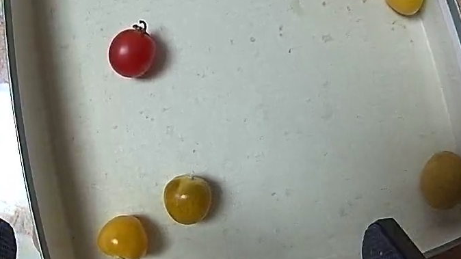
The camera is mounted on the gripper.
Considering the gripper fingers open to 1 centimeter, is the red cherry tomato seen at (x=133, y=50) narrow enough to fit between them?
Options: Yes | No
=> No
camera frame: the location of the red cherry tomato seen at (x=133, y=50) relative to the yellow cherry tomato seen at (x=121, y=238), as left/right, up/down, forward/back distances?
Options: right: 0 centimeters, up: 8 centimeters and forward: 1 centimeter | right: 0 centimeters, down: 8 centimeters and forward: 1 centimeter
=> right: 0 centimeters, up: 8 centimeters and forward: 1 centimeter
